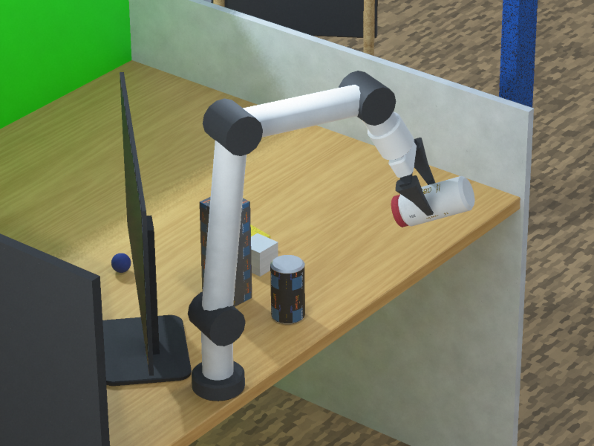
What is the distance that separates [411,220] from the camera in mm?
4328

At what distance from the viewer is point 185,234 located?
15.528ft

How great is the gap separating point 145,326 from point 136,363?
274mm

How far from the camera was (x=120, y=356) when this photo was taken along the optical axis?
170.04 inches

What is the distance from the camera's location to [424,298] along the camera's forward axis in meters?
5.159

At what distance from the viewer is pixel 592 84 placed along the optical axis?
701.8 cm

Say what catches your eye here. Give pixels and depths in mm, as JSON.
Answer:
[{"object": "ball", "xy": [121, 262], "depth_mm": 4577}, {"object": "cube", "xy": [262, 253], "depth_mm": 4566}]

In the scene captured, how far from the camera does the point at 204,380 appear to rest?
4.200 meters

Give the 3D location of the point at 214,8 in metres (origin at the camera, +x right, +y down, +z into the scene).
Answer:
(-0.186, -0.486, 5.206)

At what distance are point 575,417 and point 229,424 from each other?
82.6 centimetres

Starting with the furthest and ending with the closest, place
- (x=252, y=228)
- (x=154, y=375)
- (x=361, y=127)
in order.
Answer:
(x=361, y=127) → (x=252, y=228) → (x=154, y=375)

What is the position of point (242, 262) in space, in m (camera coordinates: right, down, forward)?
(-0.106, 0.077, 4.455)

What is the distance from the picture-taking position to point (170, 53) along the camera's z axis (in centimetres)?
535.6

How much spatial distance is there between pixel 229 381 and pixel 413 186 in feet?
1.614

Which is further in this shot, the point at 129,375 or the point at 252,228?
the point at 252,228

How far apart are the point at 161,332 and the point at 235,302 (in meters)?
0.175

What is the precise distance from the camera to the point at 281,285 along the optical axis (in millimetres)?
4384

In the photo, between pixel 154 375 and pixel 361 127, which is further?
pixel 361 127
